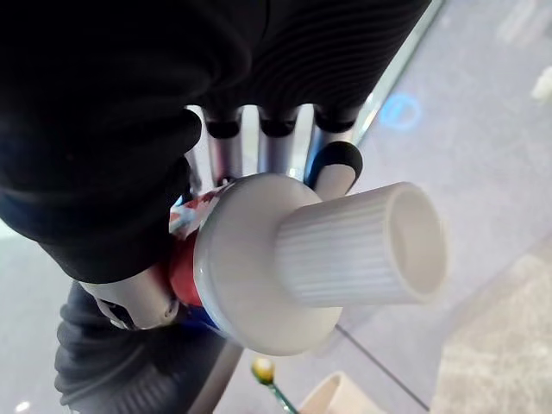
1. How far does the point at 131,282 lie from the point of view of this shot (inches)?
~2.7 in
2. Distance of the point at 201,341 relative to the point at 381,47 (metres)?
~0.117 m
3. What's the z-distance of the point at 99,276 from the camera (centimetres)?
~6.4 cm
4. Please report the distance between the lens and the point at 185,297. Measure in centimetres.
~7.4 cm
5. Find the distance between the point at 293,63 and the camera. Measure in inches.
~2.6 in
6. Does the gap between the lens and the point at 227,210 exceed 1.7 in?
Yep
